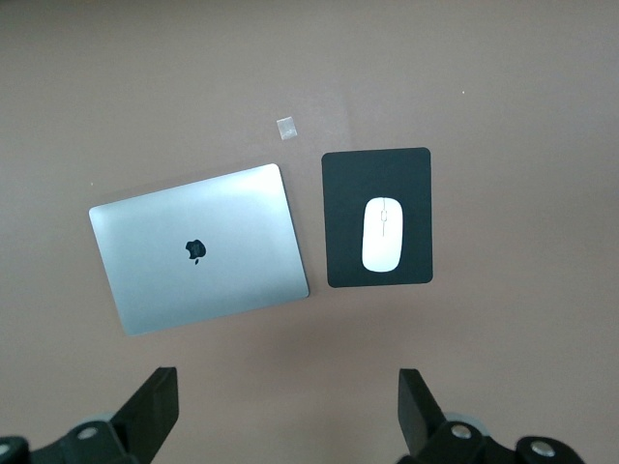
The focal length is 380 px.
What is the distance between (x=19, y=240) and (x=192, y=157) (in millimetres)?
314

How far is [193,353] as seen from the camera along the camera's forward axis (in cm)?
60.9

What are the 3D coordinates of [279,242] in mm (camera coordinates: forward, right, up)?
(567, -51, -9)

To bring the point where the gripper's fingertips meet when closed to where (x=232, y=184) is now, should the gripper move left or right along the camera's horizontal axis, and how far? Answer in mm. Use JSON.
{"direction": "left", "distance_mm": 109}

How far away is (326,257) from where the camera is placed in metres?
0.58

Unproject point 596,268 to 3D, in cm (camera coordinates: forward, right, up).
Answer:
(57.1, 43.6, -4.9)

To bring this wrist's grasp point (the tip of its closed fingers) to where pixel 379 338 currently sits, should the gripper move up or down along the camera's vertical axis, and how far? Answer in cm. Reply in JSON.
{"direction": "down", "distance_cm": 10.1}

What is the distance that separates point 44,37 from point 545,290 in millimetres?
851

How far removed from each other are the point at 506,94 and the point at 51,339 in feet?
2.66

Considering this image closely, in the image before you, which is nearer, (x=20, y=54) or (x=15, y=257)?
(x=20, y=54)

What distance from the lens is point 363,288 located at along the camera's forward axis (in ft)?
1.92

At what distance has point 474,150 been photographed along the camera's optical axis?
55.4cm

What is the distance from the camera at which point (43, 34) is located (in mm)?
551

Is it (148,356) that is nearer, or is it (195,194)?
(195,194)

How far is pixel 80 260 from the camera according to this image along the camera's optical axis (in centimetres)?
59.4

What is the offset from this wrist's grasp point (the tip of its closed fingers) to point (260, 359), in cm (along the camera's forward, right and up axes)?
(44.2, -7.4, -13.7)

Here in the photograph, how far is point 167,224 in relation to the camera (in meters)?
0.57

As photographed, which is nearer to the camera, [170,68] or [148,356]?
[170,68]

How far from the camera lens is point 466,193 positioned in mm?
563

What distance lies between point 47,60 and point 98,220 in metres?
0.25

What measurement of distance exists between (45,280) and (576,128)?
0.85 meters

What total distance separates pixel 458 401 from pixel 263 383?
0.32 meters

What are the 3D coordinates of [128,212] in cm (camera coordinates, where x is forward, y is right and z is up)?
(57.0, -28.2, 3.7)

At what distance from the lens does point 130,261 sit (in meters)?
0.58

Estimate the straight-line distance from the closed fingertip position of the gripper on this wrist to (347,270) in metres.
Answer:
0.42
